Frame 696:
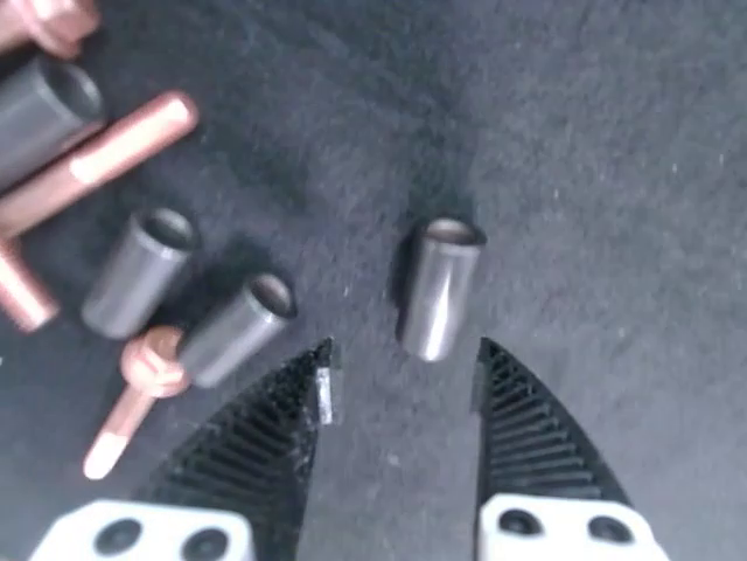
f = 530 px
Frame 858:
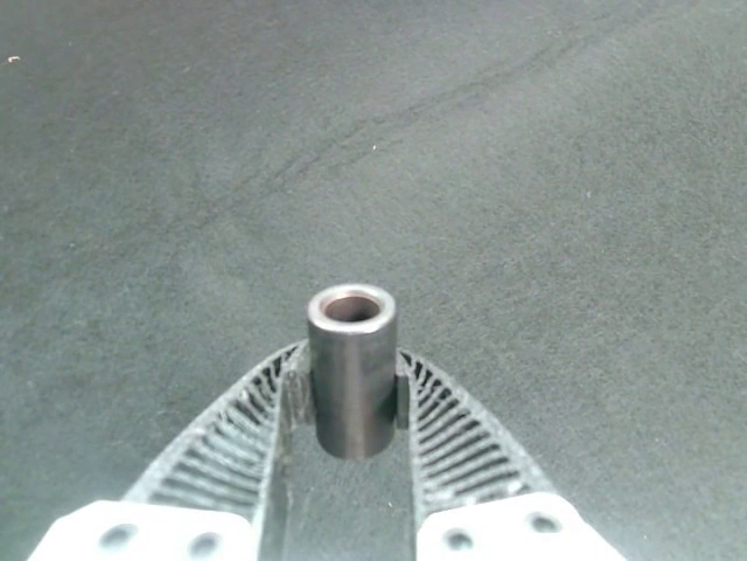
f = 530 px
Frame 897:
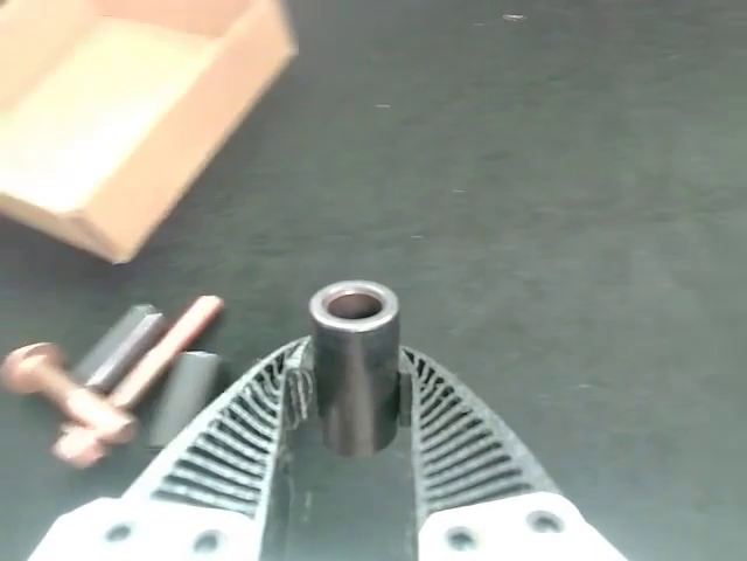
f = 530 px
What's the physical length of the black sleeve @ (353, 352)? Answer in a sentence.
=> I'd guess 1.6 inches.
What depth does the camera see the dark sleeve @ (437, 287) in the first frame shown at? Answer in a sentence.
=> That's 5.4 inches.
